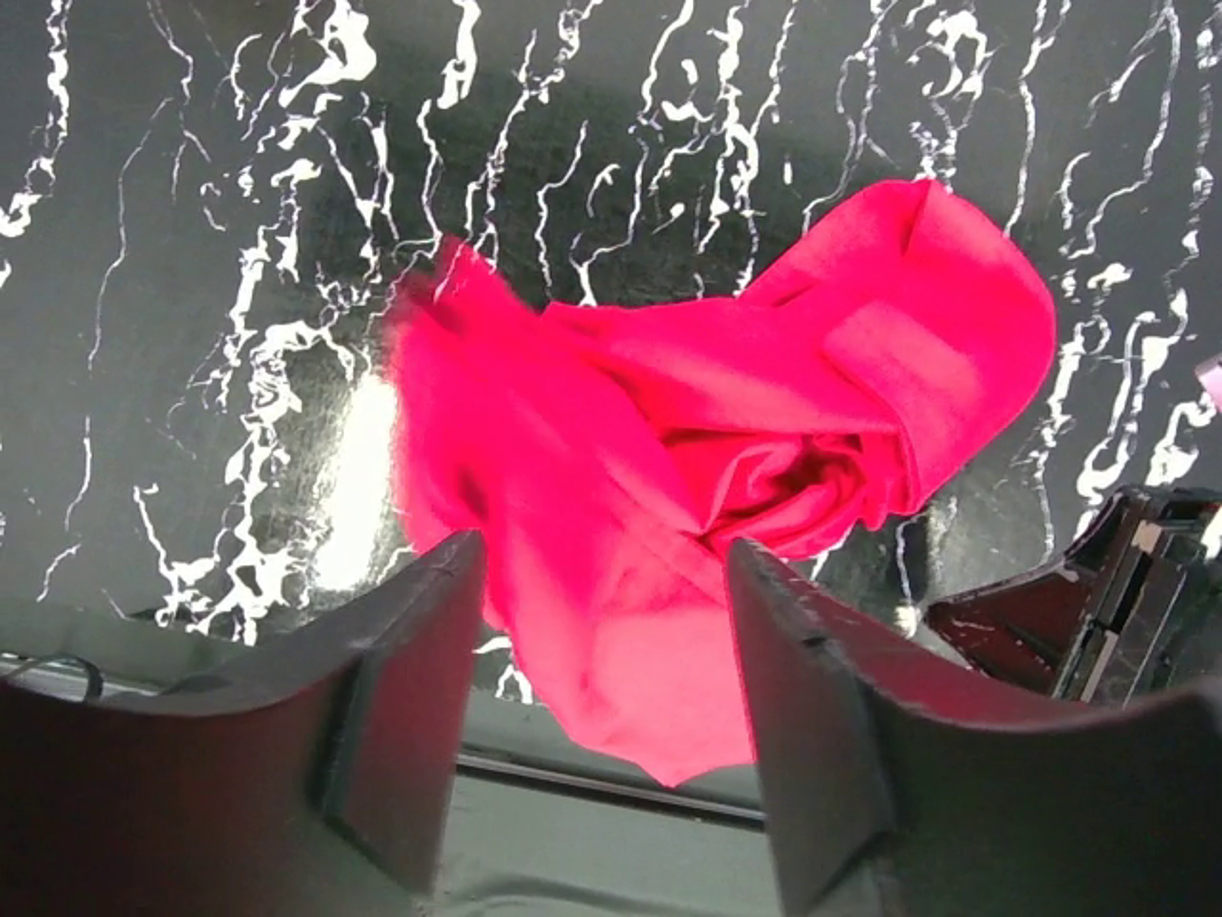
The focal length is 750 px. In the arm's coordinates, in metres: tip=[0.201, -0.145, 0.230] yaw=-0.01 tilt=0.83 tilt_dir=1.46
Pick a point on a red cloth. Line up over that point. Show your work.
Red cloth: at (613, 444)
Spot straight below the gripper: (565, 492)
Gap right in the image ~ 0.020 m
Gap up in the image ~ 0.021 m
Image right, in the arm's axes = (cos(yaw), sin(yaw)) = (cos(-0.01), sin(-0.01)) = (1.000, -0.010)
Image up, in the arm's axes = (-sin(yaw), cos(yaw)) = (0.010, 1.000)
Move = gap right * image right + gap up * image up = 0.020 * (1.000, -0.010) + 0.021 * (0.010, 1.000) = (0.020, 0.021) m
New position = tip + move = (0.201, -0.145) + (0.020, 0.021) = (0.221, -0.124) m
Distance to move = sqrt(0.020**2 + 0.021**2) = 0.029 m
Lined up to begin with (within 0.02 m)? 0.029 >= 0.02, so no
